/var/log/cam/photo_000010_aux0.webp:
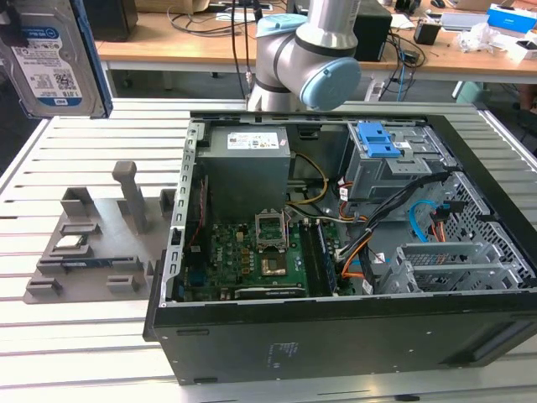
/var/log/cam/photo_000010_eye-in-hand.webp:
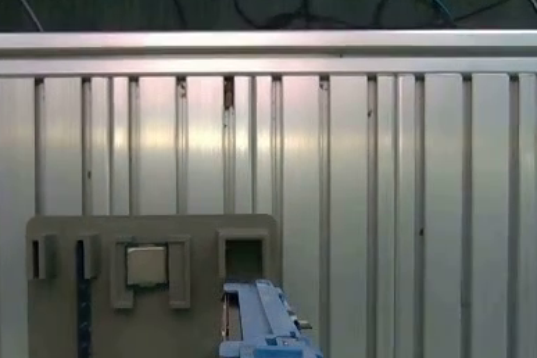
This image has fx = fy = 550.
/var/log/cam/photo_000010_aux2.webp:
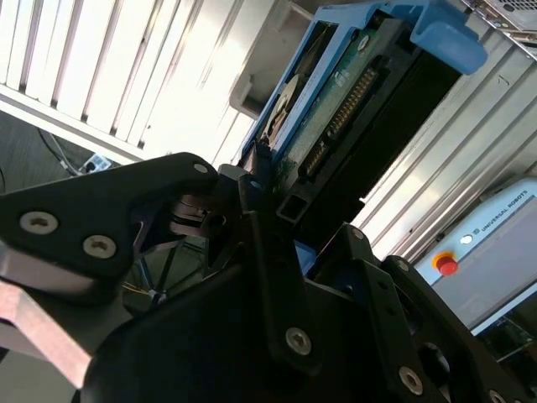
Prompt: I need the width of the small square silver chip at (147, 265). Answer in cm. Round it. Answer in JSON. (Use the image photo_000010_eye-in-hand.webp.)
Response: {"answer_cm": 3}

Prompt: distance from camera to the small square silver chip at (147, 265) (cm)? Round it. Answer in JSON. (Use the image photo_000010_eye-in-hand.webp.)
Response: {"answer_cm": 45}

